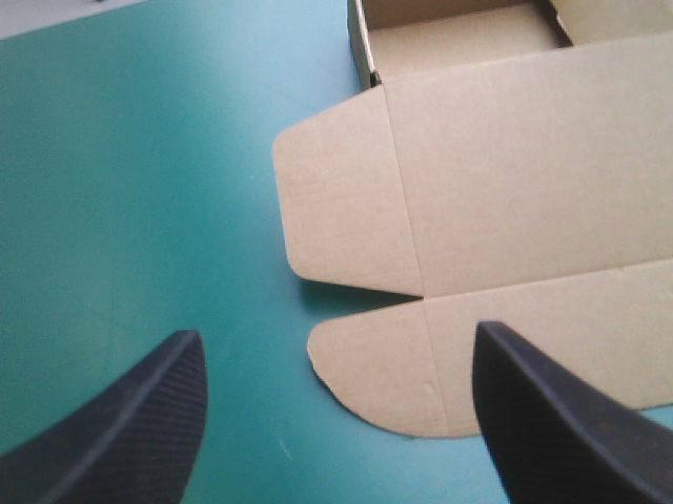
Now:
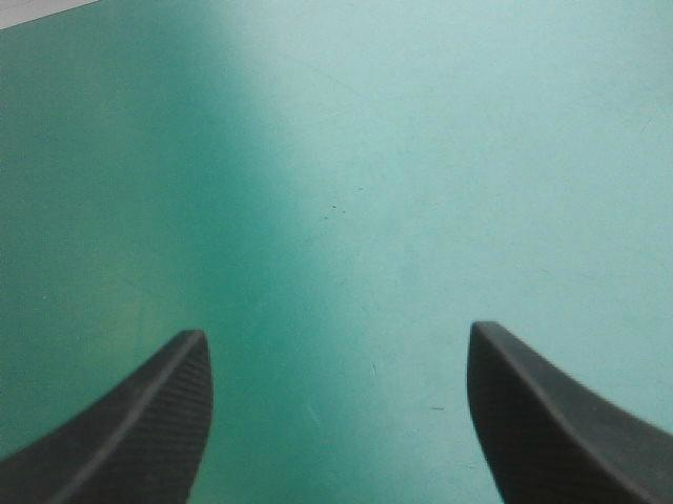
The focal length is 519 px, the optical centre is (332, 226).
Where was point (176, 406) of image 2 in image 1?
on the gripper
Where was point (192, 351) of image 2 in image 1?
on the gripper
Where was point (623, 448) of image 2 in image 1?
on the gripper
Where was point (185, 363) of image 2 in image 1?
on the gripper
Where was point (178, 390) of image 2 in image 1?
on the gripper
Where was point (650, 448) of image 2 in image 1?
on the gripper
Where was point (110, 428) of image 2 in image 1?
on the gripper
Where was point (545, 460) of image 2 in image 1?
on the gripper
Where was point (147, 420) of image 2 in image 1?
on the gripper
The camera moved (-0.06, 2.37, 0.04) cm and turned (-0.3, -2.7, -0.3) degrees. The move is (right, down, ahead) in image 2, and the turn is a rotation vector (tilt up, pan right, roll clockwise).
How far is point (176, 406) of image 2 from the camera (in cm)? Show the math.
In image 1: it moves with the camera, so can't triangulate
Depth by eye ≈ 9.8 cm
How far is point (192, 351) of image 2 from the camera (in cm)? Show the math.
In image 1: it moves with the camera, so can't triangulate
Depth by eye ≈ 10.7 cm
